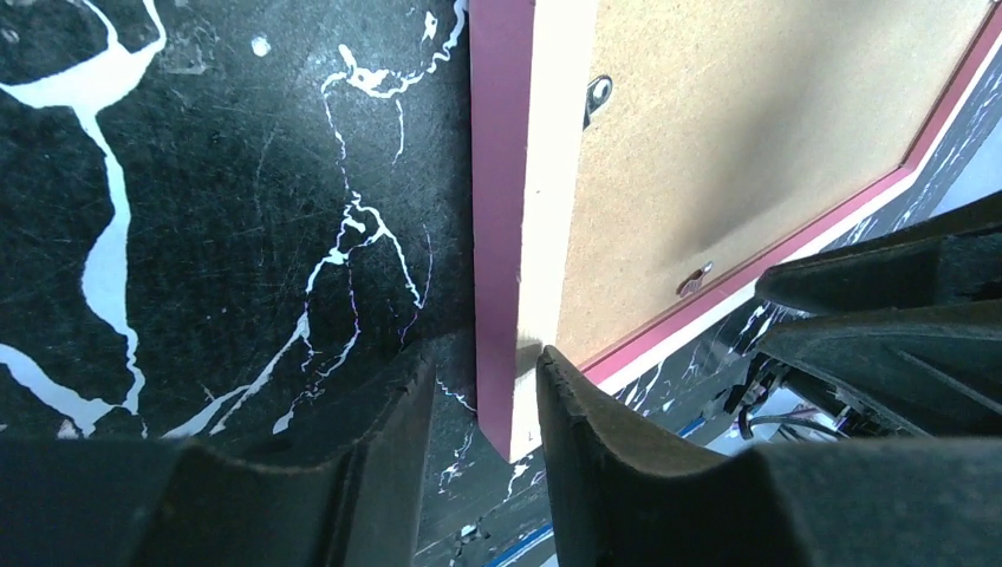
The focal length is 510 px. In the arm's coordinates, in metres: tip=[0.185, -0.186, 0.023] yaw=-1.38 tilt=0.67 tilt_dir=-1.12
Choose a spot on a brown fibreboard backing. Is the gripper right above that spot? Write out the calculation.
Brown fibreboard backing: at (767, 109)
Where the gripper would land: (483, 349)
Offset right in the picture ≈ 0.121 m
Offset up in the picture ≈ 0.044 m
Picture right, in the arm's axes = (cos(yaw), sin(yaw)) = (cos(-1.38), sin(-1.38)) = (0.190, -0.982)
Picture up, in the arm's axes = (-sin(yaw), cos(yaw)) = (0.982, 0.190)
Move = offset right × picture right + offset up × picture up = 0.121 × (0.190, -0.982) + 0.044 × (0.982, 0.190) = (0.066, -0.110) m
New position = tip + move = (0.185, -0.186) + (0.066, -0.110) = (0.251, -0.296) m
Distance to move = √(0.066² + (-0.110)²) = 0.128 m
Lined up (within 0.02 m)? 0.128 ≥ 0.02, so no
